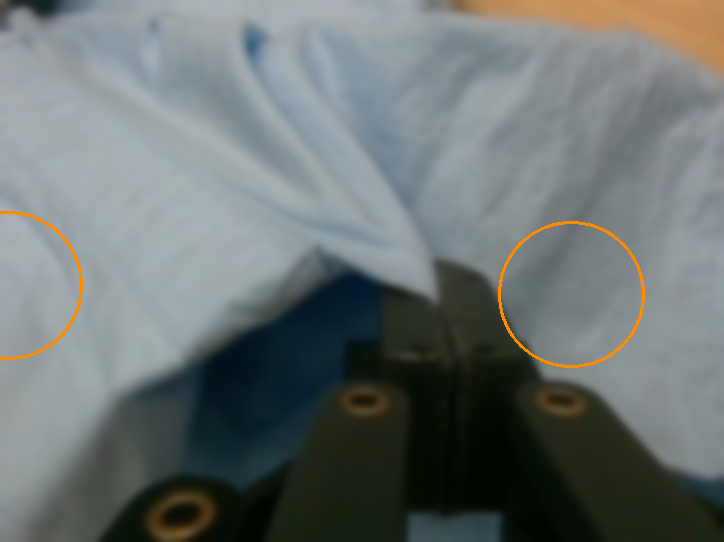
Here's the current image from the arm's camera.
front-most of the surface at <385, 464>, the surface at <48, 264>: the surface at <385, 464>
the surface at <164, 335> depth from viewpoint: 101 mm
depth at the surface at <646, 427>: 141 mm
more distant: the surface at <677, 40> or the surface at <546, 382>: the surface at <677, 40>
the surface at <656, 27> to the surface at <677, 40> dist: 14 mm
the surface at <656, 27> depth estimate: 278 mm
